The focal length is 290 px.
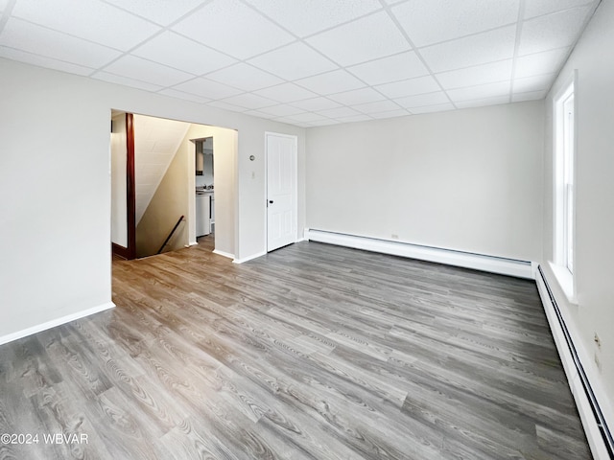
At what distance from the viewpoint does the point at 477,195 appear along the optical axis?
443 cm

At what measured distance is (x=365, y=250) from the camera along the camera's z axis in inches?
224

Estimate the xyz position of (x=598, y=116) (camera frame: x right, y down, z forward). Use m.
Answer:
(1.73, -0.67, 1.74)

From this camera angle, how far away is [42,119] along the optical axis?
2658 mm

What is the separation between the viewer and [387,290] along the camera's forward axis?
374cm

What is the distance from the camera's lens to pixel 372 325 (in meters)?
2.86

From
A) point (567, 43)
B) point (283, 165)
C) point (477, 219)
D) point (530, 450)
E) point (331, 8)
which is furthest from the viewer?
point (283, 165)

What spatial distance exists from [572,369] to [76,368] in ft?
11.5

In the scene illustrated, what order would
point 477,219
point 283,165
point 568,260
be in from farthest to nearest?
point 283,165, point 477,219, point 568,260

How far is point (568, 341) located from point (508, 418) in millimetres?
901

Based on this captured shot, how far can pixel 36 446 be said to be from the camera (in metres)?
1.56

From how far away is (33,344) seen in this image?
2520 mm

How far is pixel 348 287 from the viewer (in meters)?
3.86

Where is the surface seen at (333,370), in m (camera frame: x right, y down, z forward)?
(0.20, 1.05, 2.19)

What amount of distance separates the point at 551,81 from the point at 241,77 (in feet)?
10.8

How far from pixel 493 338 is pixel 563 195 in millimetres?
1711

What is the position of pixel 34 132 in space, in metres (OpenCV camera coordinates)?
(-2.43, -0.87, 2.62)

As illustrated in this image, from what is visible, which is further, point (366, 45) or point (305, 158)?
point (305, 158)

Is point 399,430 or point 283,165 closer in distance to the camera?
point 399,430

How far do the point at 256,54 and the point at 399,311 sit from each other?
2.83 metres

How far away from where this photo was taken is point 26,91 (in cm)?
256

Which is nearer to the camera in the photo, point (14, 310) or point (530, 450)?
point (530, 450)

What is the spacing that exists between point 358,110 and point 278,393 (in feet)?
13.2
